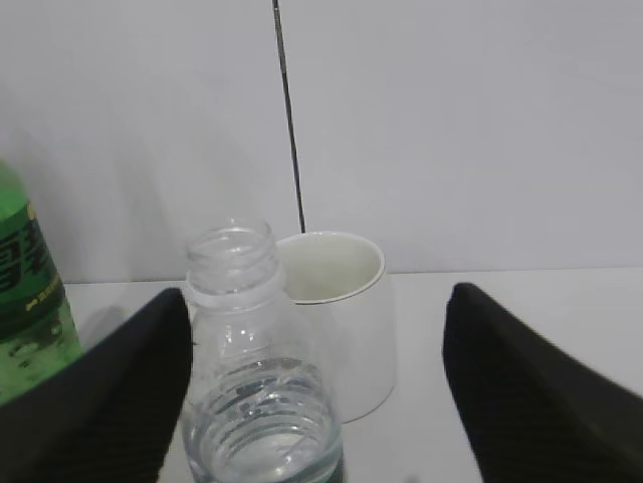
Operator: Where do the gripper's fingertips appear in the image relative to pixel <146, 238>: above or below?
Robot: Below.
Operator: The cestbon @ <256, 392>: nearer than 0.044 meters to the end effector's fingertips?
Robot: No.
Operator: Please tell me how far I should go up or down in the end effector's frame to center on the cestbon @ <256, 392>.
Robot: 0.047 meters down.
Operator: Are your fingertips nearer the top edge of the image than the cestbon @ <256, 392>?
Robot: Yes.
